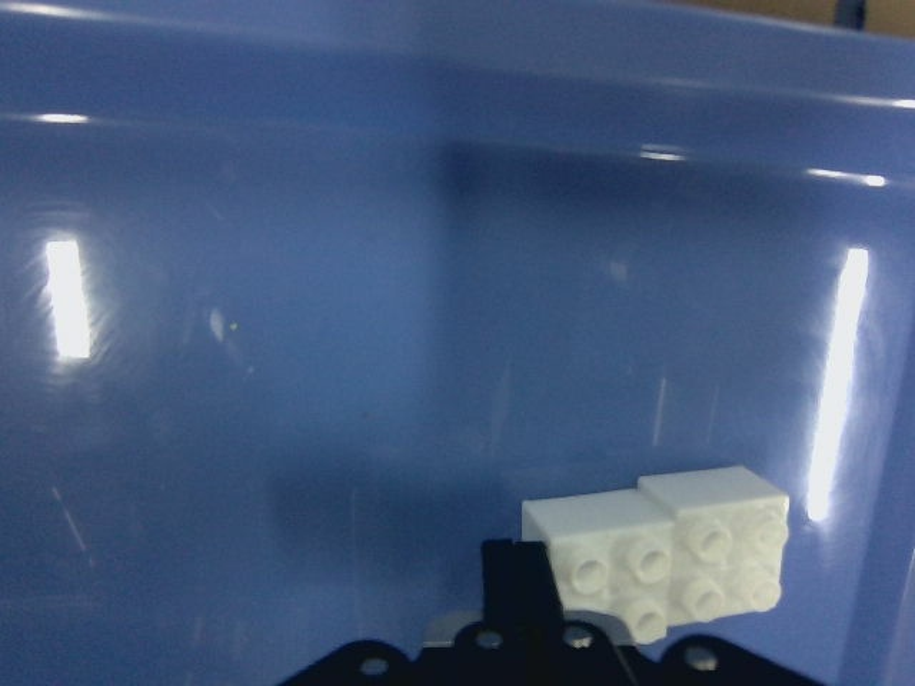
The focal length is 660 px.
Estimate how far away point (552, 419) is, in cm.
16.4
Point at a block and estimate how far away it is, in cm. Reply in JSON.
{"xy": [729, 515], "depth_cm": 15.9}
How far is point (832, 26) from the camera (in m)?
0.16
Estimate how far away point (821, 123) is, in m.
0.14
